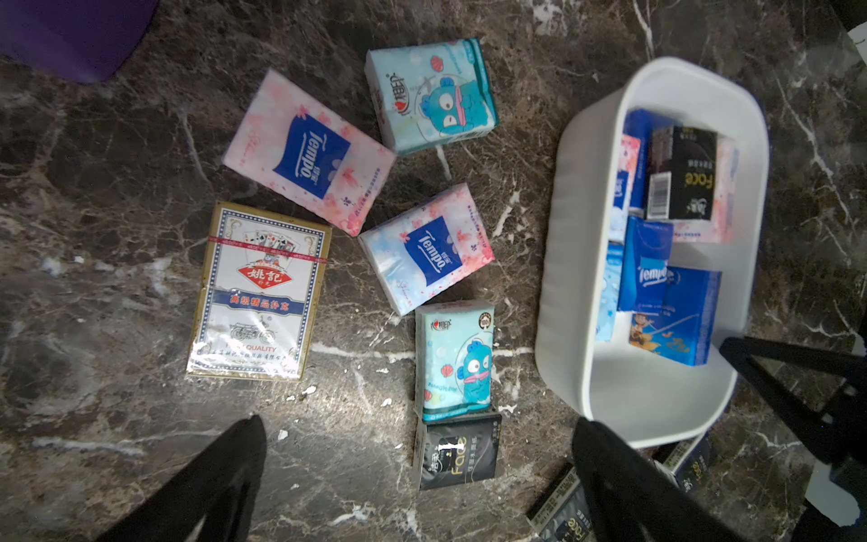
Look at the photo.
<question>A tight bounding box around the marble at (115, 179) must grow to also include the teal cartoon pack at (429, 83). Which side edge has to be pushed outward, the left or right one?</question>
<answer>Right.</answer>
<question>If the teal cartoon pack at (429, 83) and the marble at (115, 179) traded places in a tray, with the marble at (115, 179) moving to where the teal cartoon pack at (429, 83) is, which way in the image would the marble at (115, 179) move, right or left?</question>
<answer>Right.</answer>
